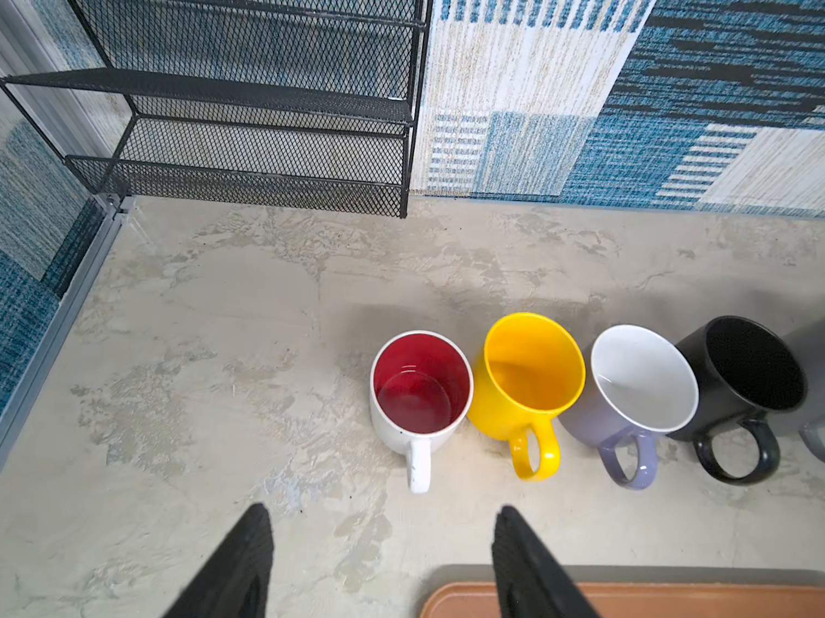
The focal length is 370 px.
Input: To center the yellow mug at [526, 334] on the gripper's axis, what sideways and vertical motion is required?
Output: 4.8 inches right, 2.8 inches down
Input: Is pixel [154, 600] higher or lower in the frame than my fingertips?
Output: lower
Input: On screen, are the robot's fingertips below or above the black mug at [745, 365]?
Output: below
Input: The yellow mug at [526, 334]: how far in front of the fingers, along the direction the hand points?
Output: 8.8 inches
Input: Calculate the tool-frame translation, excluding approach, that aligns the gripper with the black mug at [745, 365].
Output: 12.9 inches right, 4.0 inches down
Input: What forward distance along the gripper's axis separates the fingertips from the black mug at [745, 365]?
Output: 8.6 inches
